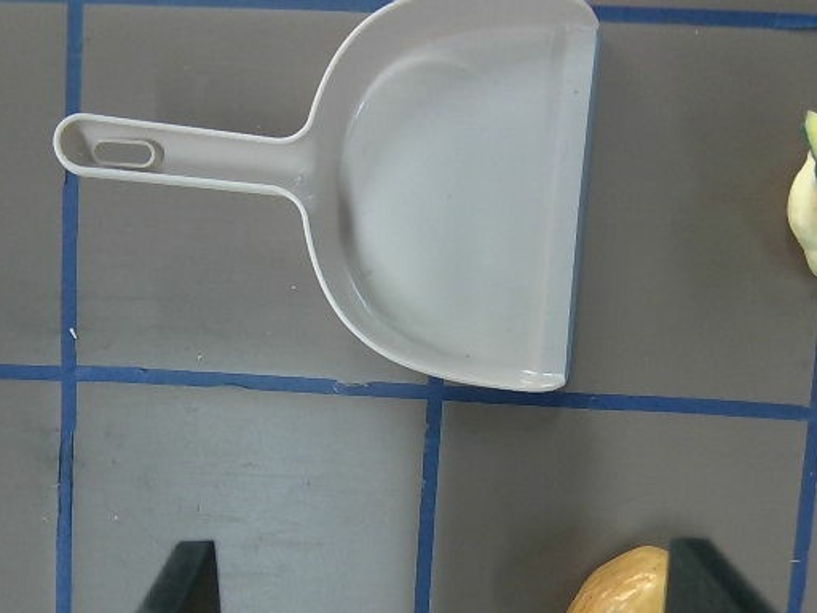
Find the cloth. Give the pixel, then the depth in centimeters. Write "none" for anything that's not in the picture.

none

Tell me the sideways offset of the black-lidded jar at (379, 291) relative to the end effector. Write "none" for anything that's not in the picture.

none

